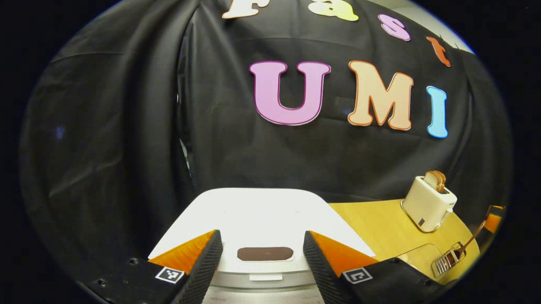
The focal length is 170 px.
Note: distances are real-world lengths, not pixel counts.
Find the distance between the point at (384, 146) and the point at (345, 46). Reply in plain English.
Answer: The estimated distance from the point at (345, 46) to the point at (384, 146) is 48.0 cm.
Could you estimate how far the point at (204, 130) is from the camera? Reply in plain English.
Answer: From the viewpoint of this photo, the point at (204, 130) is 62.6 cm away.
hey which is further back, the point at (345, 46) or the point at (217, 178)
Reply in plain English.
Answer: Of the pair the point at (345, 46) and the point at (217, 178), the one farther out is the point at (217, 178).
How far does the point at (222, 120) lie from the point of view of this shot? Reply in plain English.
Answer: In camera coordinates, the point at (222, 120) has a depth of 62.7 cm.
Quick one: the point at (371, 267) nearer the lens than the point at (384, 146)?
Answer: Yes
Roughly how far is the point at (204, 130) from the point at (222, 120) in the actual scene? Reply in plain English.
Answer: The straight-line distance between the point at (204, 130) and the point at (222, 120) is 8.7 cm.
